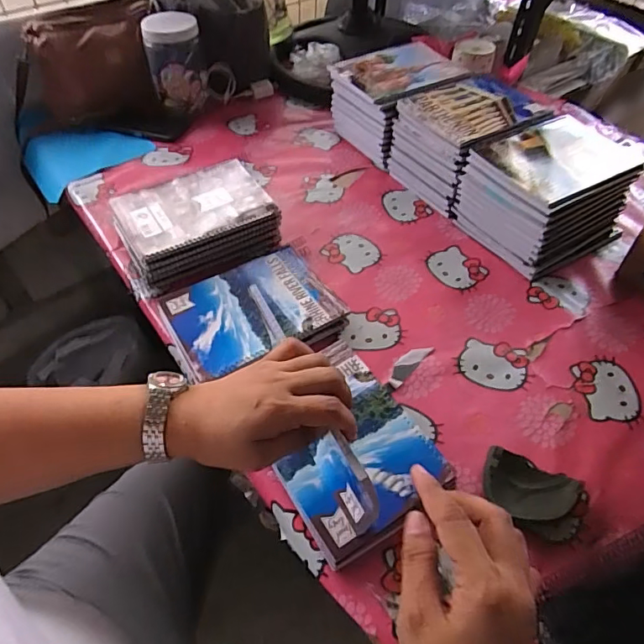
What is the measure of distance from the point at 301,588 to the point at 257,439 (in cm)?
95.1

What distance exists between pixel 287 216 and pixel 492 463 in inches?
18.64

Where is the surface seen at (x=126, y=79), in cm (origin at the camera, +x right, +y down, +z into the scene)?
(-36.7, -45.6, 93.1)

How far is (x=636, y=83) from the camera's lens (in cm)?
145.5

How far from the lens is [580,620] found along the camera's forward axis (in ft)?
1.367

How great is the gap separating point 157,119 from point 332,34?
436 millimetres

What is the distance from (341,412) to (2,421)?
0.229m

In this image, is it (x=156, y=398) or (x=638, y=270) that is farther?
(x=638, y=270)

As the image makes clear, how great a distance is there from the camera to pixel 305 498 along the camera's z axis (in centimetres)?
46.1

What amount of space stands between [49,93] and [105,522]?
815 millimetres

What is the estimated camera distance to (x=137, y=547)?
496 mm

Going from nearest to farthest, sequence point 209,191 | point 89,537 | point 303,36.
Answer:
1. point 89,537
2. point 209,191
3. point 303,36

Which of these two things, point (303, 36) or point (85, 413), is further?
point (303, 36)

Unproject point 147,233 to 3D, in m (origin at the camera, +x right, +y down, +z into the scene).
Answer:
(-0.233, -0.118, 0.658)

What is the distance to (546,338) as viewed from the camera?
0.611 meters

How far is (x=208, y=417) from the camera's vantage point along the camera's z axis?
34.1cm

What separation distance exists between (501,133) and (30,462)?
698 millimetres

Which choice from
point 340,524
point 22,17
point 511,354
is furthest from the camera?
point 22,17

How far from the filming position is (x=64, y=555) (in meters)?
0.494

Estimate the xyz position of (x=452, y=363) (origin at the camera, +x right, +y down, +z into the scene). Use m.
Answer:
(0.159, 0.051, 0.590)

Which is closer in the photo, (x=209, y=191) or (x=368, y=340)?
(x=368, y=340)

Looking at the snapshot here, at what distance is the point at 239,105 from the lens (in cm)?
98.6

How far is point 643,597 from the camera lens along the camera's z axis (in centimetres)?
42.1
